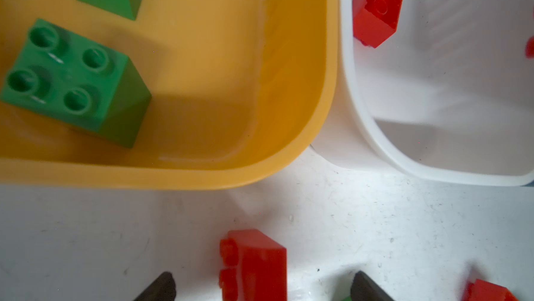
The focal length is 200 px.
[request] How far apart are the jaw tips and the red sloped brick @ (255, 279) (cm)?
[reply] 0.9
